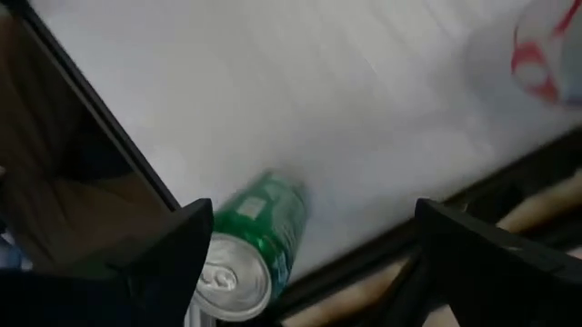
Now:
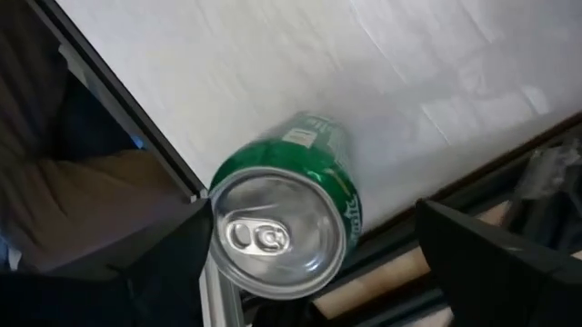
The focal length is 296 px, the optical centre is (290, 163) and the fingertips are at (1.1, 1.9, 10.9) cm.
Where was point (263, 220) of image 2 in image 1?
[220, 267]
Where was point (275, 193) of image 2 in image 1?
[228, 250]
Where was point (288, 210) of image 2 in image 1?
[236, 262]
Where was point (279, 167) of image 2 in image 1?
[231, 235]
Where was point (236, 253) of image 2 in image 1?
[203, 287]
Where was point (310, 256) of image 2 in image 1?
[249, 293]
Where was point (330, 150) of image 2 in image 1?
[271, 218]
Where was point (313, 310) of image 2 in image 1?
out of view
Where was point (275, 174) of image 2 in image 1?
[229, 239]
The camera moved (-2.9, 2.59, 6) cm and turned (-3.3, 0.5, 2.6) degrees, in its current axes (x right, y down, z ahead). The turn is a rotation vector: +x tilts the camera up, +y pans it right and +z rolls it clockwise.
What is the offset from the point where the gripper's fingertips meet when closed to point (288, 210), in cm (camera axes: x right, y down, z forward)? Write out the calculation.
Same point in image 1: (236, 262)
Lens distortion: small
Without the rotation = (236, 262) rotated by (3.3, -0.5, -2.6) degrees = (238, 246)
Disparity in x = 238 - 288 = -50 px
Pixels from centre = 238 - 290 = -52 px
Depth = (focal length * move right - pixels from centre * move ahead) / disparity = (296 * (-2.9) - (-52) * 6) / (-50) = (-858.4 - (-312)) / (-50) = -546.4 / (-50) = 10.9 cm
Right of the camera = (x - centre x) * depth / focal length = (288 - 290) * 10.9 / 296 = -0.1 cm
Down from the camera = (y - centre y) * depth / focal length = (210 - 163) * 10.9 / 296 = 1.7 cm
From the fingertips = (right, down, depth) - fingertips = (-0.1, 1.7, 10.9) - (1.1, 1.9, 10.9) = (-1.2, -0.2, 0.0) cm
Would the fingertips close on that exact spot? yes
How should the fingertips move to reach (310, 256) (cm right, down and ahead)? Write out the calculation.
Same point in image 1: (249, 293)
Lens distortion: small
Without the rotation = (249, 293) rotated by (3.3, -0.5, -2.6) degrees = (253, 275)
Disparity in x = 253 - 310 = -57 px
Pixels from centre = 253 - 290 = -37 px
Depth = (focal length * move right - pixels from centre * move ahead) / disparity = (296 * (-2.9) - (-37) * 6) / (-57) = (-858.4 - (-222)) / (-57) = -636.4 / (-57) = 11.2 cm
Right of the camera = (x - centre x) * depth / focal length = (310 - 290) * 11.2 / 296 = 0.8 cm
Down from the camera = (y - centre y) * depth / focal length = (256 - 163) * 11.2 / 296 = 3.5 cm
From the fingertips = (right, down, depth) - fingertips = (0.8, 3.5, 11.2) - (1.1, 1.9, 10.9) = (-0.3, 1.6, 0.3) cm
Would the fingertips close on that exact spot? maybe
